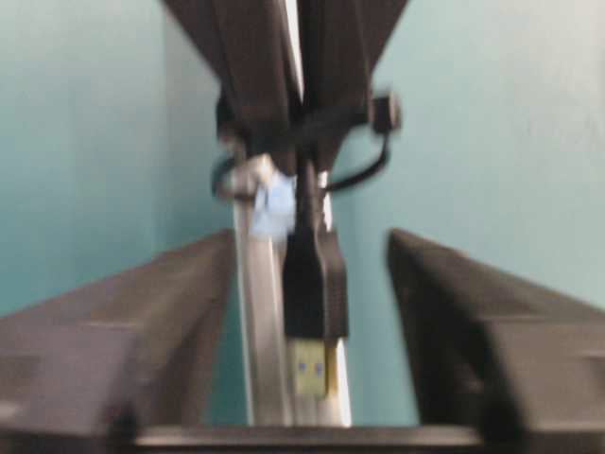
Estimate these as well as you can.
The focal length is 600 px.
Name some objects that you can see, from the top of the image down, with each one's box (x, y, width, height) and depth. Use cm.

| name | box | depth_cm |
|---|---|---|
| black connector | [370, 93, 32, 42] | 11.5 |
| black connector | [283, 154, 65, 186] | 14.3 |
| silver metal bar | [233, 155, 118, 271] | 18.1 |

